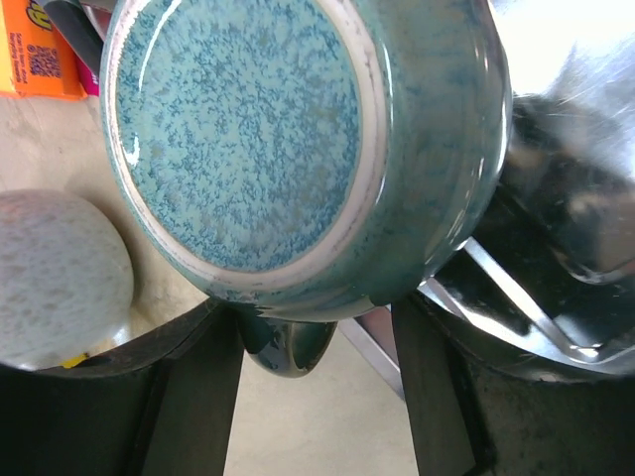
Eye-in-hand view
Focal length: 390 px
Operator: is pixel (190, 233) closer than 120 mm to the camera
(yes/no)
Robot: yes
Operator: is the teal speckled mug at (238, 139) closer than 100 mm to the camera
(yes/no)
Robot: yes
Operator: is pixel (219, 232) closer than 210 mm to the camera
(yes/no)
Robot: yes
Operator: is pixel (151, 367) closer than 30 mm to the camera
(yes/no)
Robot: no
